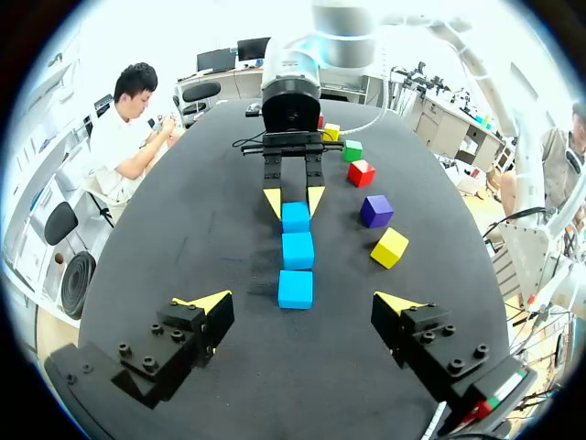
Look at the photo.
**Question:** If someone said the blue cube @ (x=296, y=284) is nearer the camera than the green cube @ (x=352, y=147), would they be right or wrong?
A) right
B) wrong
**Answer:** A) right

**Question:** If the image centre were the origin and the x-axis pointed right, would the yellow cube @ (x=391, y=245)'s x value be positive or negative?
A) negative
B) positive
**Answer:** B) positive

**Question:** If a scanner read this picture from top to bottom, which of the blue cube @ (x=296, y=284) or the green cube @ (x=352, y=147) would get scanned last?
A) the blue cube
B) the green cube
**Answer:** A) the blue cube

